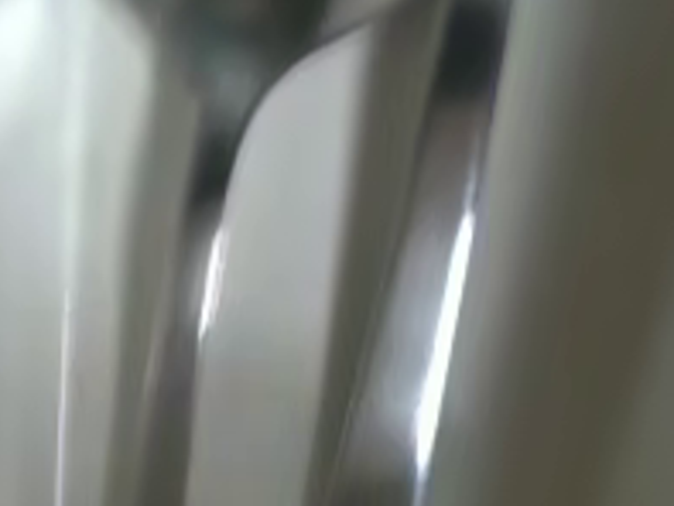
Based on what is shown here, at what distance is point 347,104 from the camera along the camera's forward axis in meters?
0.129

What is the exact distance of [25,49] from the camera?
12.5 cm

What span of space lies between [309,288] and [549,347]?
33 millimetres

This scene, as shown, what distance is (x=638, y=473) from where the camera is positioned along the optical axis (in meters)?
0.158

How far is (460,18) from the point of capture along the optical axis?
12.3 centimetres

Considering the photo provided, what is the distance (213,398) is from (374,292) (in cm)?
2.7

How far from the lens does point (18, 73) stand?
12.7cm

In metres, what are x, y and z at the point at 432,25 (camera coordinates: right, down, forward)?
(0.011, -0.026, 0.124)

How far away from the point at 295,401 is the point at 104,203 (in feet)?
0.123

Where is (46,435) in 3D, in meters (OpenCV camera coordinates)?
(-0.039, 0.024, 0.153)

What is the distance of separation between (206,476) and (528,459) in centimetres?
4.4

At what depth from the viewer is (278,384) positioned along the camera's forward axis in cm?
15.0

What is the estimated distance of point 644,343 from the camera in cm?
14.6

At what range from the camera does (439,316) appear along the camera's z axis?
0.144 meters

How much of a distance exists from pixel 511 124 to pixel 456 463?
51 millimetres

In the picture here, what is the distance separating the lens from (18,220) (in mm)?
137

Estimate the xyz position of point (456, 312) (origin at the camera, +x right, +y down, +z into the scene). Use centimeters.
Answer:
(1.5, 0.7, 14.4)
